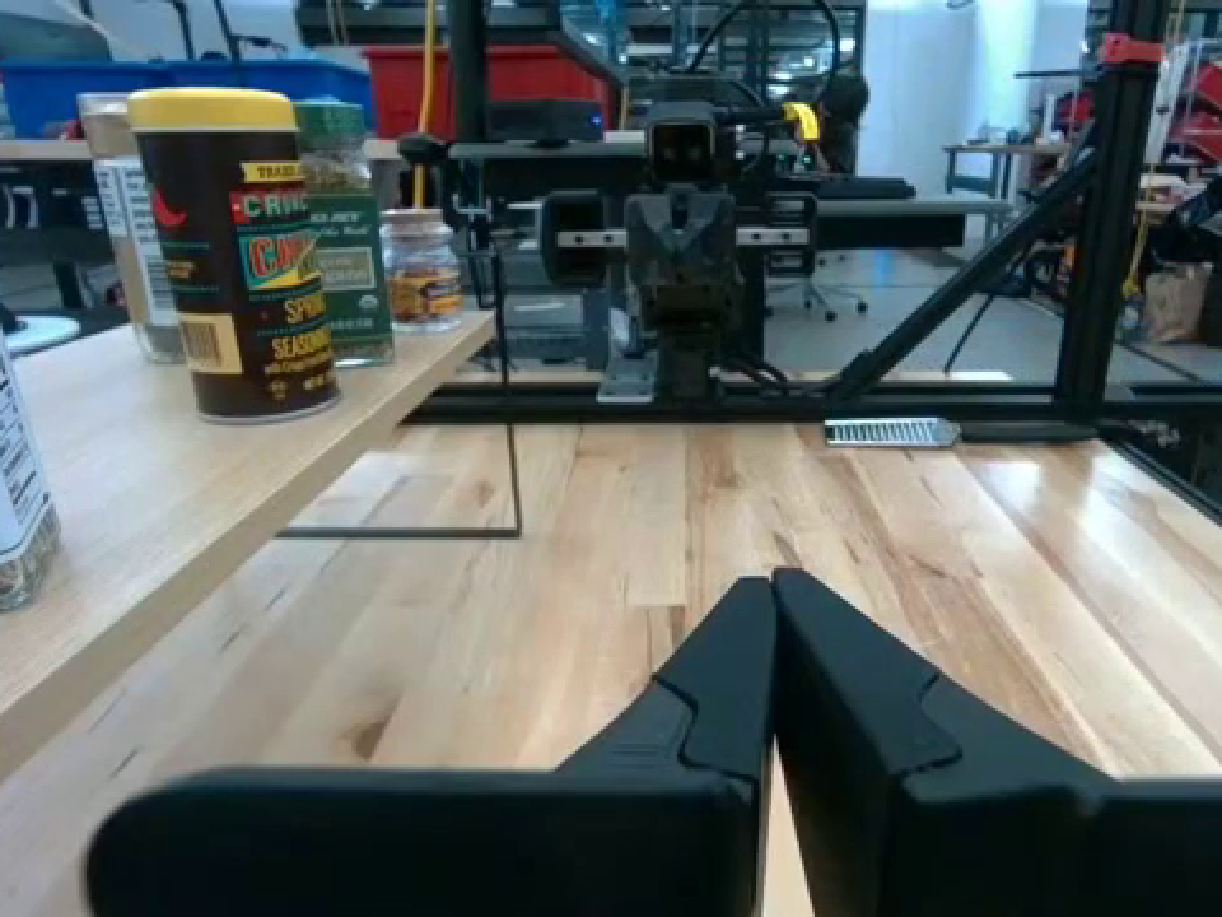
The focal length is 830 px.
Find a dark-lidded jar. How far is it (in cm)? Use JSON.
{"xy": [344, 212], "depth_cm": 35.4}
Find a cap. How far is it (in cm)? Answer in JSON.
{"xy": [164, 110], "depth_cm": 26.2}
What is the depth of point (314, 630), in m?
0.428
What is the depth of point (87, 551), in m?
0.204
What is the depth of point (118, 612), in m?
0.175
